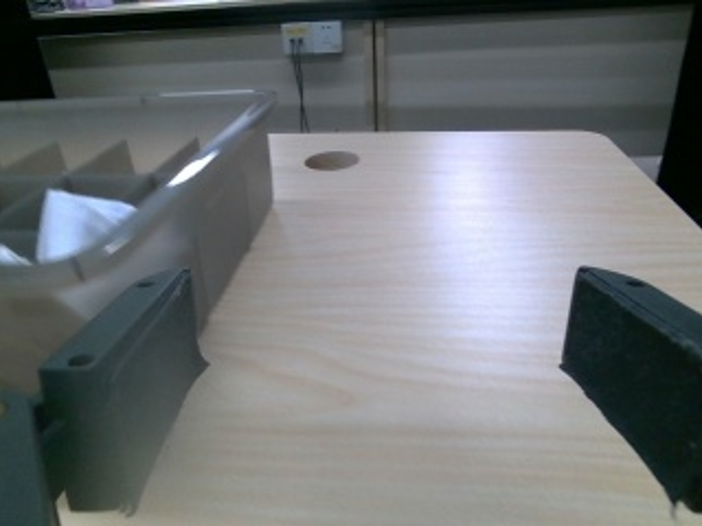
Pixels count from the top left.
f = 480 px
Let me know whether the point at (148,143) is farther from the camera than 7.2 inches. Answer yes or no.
Yes.

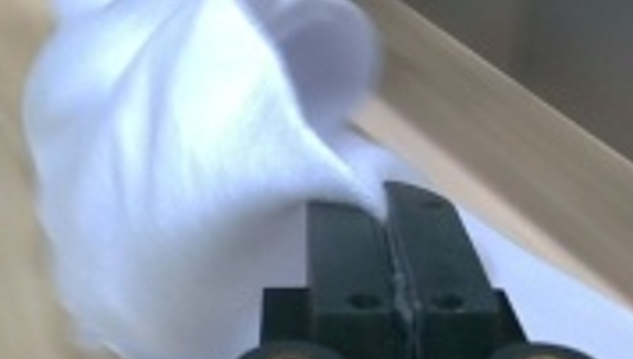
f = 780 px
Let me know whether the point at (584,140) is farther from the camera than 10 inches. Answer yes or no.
No.

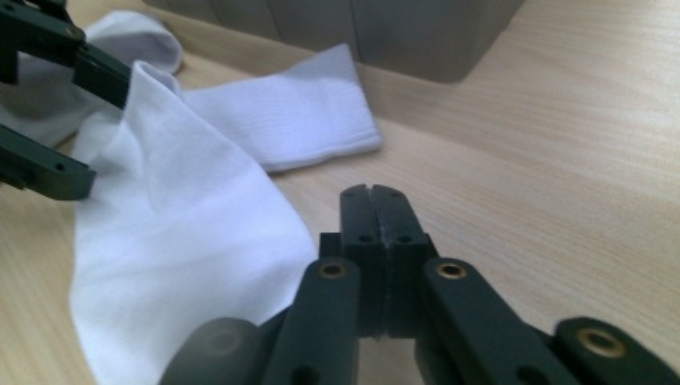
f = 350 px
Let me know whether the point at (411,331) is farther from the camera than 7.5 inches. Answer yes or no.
No.

